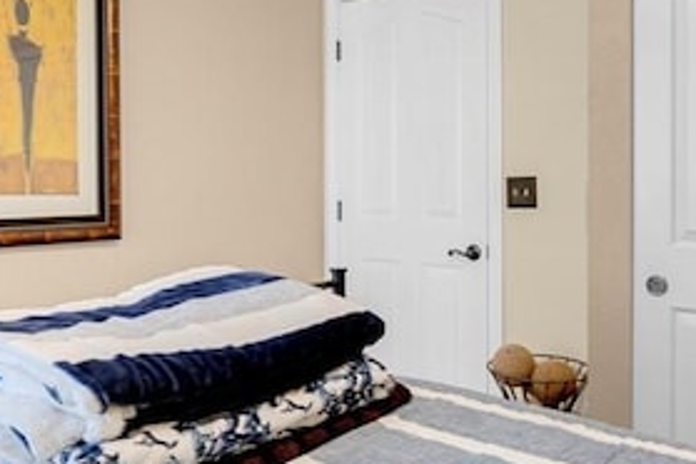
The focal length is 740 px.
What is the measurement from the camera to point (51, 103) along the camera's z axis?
2.44m

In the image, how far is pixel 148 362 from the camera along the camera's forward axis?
1.20m

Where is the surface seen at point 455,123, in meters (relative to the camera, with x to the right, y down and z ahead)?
(0.45, -0.46, 3.10)

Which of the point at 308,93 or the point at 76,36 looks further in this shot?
the point at 308,93

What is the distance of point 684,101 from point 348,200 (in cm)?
160

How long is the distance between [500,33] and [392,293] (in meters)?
1.21

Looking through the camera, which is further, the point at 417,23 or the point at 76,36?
the point at 417,23

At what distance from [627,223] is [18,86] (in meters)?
1.98

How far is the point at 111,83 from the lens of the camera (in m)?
2.60

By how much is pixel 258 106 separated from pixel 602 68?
4.81 ft

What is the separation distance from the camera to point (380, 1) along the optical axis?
3286 millimetres

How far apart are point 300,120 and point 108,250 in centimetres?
113

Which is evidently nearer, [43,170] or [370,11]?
[43,170]

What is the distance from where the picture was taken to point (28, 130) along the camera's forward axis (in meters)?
2.39

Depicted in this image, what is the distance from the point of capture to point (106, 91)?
2585 mm

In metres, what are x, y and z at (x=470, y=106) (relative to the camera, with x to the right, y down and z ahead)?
(0.50, -0.53, 3.05)

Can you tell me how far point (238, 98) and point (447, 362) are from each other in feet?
4.66

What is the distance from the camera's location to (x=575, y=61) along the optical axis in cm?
277

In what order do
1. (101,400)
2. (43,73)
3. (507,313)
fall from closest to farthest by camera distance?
(101,400) < (43,73) < (507,313)

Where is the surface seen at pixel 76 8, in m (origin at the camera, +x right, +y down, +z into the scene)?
(-0.93, -0.77, 2.50)

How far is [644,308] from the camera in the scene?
2.32 meters

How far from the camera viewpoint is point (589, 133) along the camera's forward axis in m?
2.41

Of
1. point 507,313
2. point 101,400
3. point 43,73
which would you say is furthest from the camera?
point 507,313
